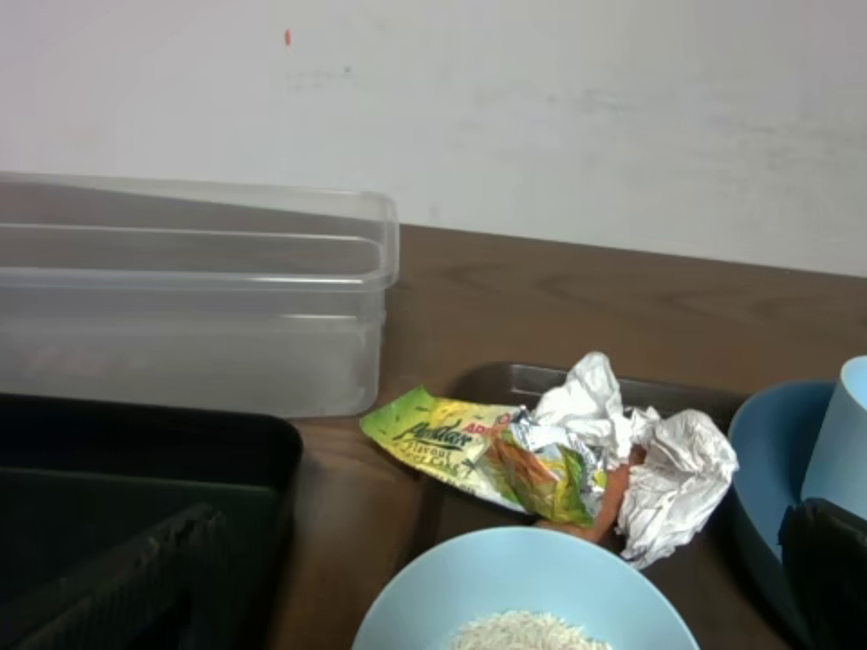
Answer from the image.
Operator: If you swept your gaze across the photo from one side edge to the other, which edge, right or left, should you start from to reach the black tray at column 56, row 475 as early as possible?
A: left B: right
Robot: A: left
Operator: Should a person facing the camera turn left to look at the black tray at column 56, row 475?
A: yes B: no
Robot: B: no
